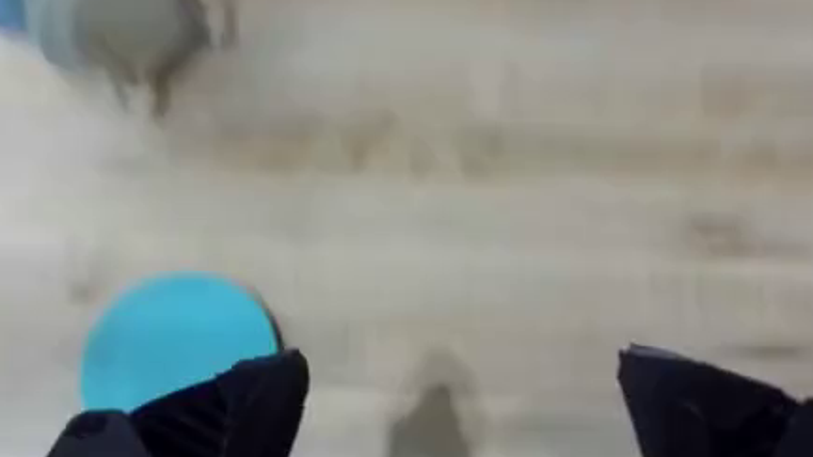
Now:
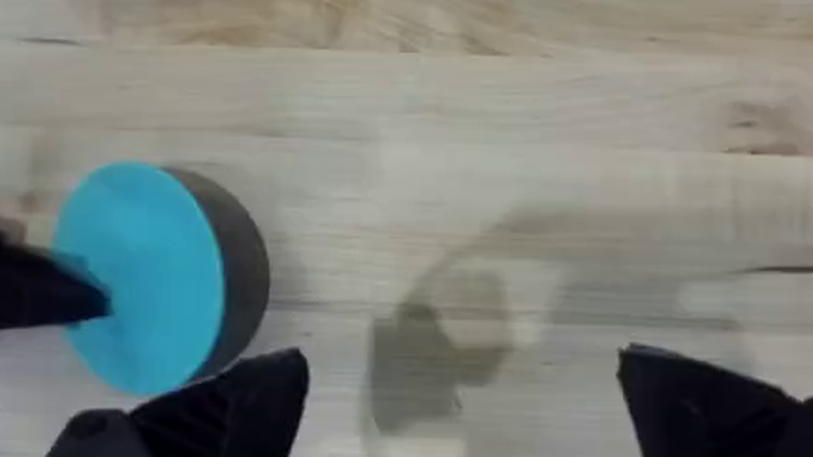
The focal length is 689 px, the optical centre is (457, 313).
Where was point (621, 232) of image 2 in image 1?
[604, 322]
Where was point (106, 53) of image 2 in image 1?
[169, 179]
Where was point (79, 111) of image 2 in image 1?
[141, 225]
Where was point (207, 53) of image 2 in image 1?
[254, 179]
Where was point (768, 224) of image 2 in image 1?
[731, 314]
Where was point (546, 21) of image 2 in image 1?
[533, 154]
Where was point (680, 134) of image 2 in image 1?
[649, 241]
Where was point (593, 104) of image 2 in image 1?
[574, 217]
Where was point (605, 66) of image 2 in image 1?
[582, 188]
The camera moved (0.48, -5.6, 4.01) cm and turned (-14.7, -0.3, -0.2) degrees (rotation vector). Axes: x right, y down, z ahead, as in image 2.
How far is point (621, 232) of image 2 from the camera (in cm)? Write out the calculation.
Same point in image 1: (604, 322)
Lens distortion: small
With the camera's turn undone = (604, 322) rotated by (14.7, 0.3, 0.2) degrees = (613, 142)
Disparity in y = 142 - 232 = -90 px
Pixels from centre = 142 - 313 = -171 px
Depth = (focal length × move down - pixels from centre × move ahead) / disparity = (689 × (-5.6) - (-171) × 4.01) / (-90) = (-3858.4 - (-685.71)) / (-90) = -3172.69 / (-90) = 35.3 cm
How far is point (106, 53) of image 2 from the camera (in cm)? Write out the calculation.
Same point in image 1: (169, 179)
Lens distortion: small
With the camera's turn undone = (169, 179) rotated by (14.7, 0.3, 0.2) degrees = (149, -19)
Disparity in y = -19 - 53 = -72 px
Pixels from centre = -19 - 313 = -332 px
Depth = (focal length × move down - pixels from centre × move ahead) / disparity = (689 × (-5.6) - (-332) × 4.01) / (-72) = (-3858.4 - (-1331.32)) / (-72) = -2527.08 / (-72) = 35.1 cm
